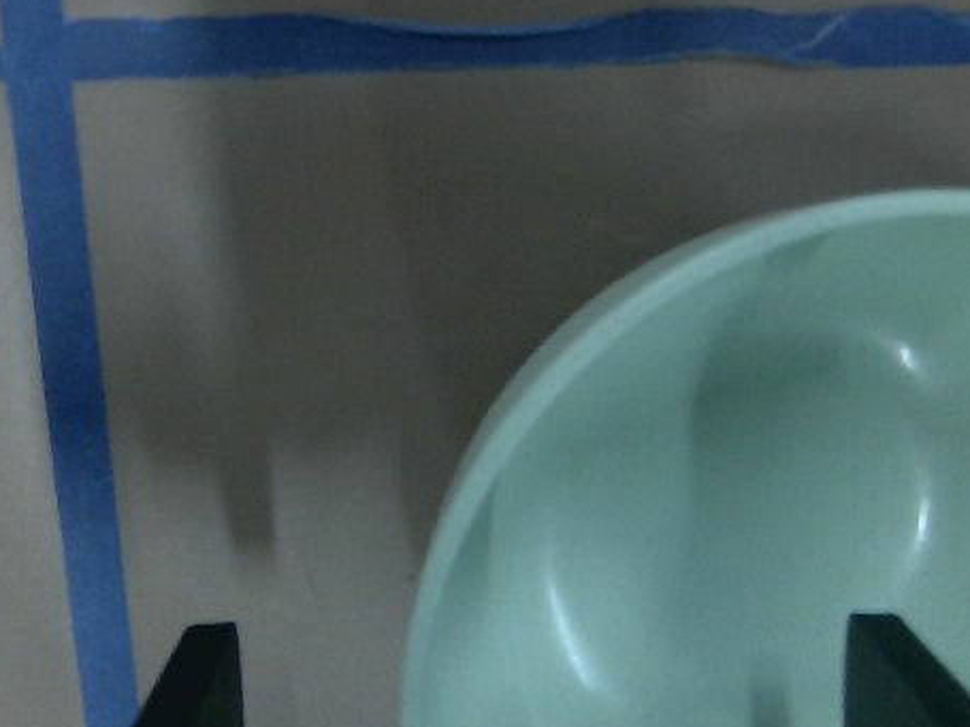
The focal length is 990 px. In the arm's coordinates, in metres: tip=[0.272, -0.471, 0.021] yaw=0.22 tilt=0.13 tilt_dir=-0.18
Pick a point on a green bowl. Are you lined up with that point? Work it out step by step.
Green bowl: at (845, 408)
Spot straight below the gripper: (523, 604)
Gap right in the image ≈ 0.062 m
Gap up in the image ≈ 0.030 m
Image right, in the arm's axes = (cos(yaw), sin(yaw)) = (cos(0.22), sin(0.22)) = (0.976, 0.218)
Image up, in the arm's axes = (-sin(yaw), cos(yaw)) = (-0.218, 0.976)
Move = gap right * image right + gap up * image up = 0.062 * (0.976, 0.218) + 0.030 * (-0.218, 0.976) = (0.054, 0.043) m
Goal = tip + move = (0.272, -0.471) + (0.054, 0.043) = (0.326, -0.428) m
Distance to move = sqrt(0.054^2 + 0.043^2) = 0.069 m
Lined up (within 0.02 m)? 0.069 >= 0.02, so no
